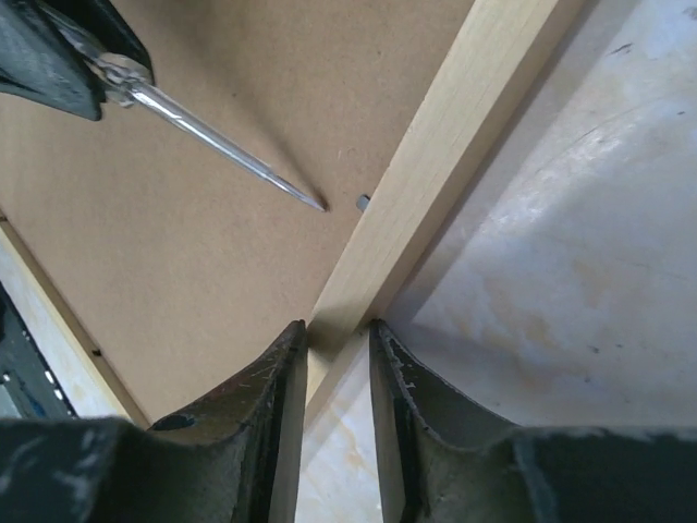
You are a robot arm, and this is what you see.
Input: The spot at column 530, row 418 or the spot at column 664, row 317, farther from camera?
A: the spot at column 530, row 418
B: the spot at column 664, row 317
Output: A
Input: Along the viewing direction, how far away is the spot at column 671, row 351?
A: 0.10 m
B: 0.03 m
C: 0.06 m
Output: A
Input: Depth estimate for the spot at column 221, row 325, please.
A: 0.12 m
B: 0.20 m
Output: B
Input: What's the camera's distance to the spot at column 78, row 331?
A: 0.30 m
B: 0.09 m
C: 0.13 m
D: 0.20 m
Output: A
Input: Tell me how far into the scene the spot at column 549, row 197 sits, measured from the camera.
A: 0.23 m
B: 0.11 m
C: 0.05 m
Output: B
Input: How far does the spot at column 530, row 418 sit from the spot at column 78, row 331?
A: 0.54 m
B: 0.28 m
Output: B
